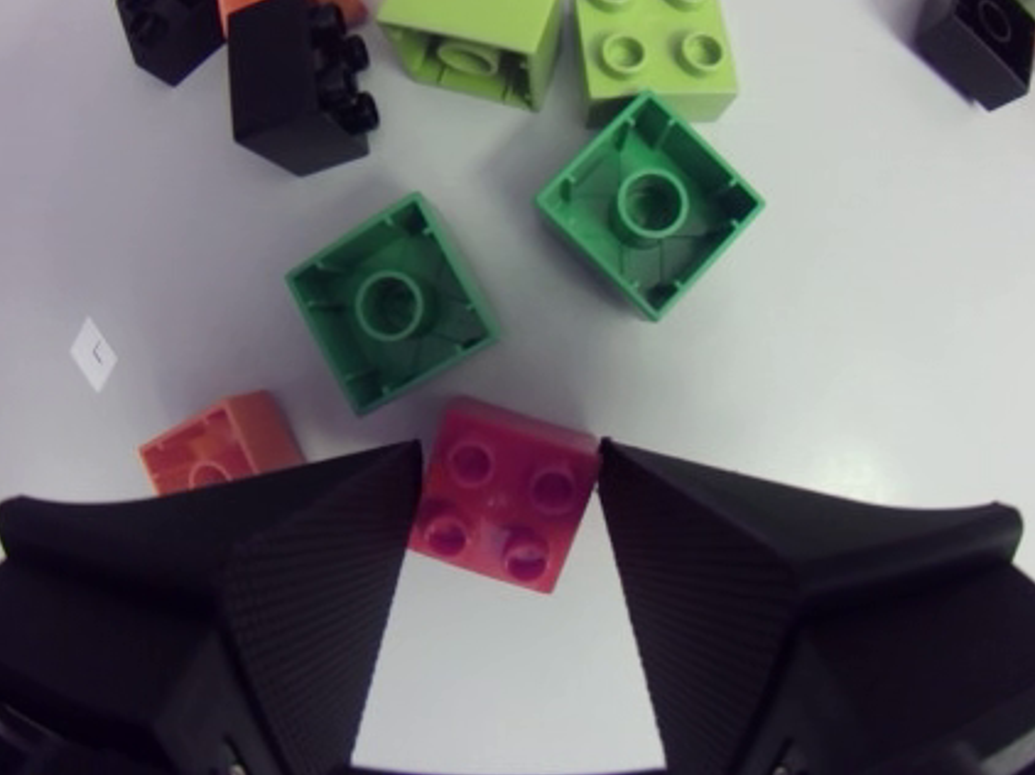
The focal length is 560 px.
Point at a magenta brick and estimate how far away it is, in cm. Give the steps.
Location: (504, 499)
Edge pixels: (424, 471), (579, 519)
Size in pixels = √((579 − 424)² + (519 − 471)²) = 162 px
True size ≈ 3.1 cm
Distance from the camera = focal length × true size / size in pixels = 560 × 3.1 / 162 = 10.7 cm
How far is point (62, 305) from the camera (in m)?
0.131
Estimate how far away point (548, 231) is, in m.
0.122
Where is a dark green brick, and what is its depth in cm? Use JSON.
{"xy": [388, 302], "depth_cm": 11.0}
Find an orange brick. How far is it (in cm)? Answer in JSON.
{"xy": [224, 440], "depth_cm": 10.8}
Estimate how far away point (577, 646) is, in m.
0.120
